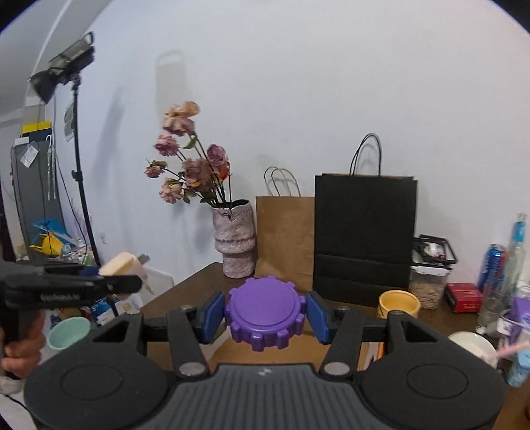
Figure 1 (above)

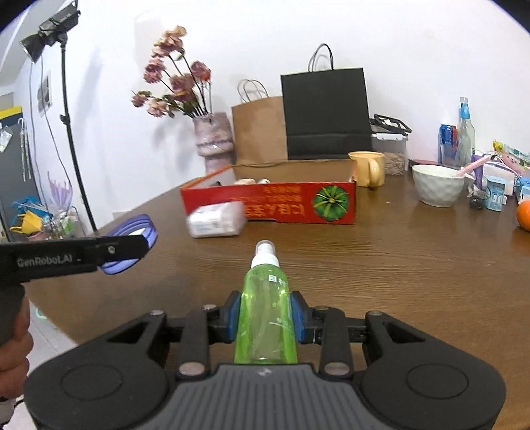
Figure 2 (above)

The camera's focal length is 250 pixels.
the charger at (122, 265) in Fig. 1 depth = 21.6 cm
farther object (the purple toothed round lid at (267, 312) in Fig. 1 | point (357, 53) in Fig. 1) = Point (357, 53) in Fig. 1
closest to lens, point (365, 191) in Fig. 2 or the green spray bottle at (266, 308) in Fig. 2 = The green spray bottle at (266, 308) in Fig. 2
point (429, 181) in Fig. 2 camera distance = 38.1 cm
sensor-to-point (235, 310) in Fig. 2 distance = 11.1 cm
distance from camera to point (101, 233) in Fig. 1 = 153.0 cm
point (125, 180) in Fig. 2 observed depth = 119.4 cm
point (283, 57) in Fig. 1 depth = 59.0 cm
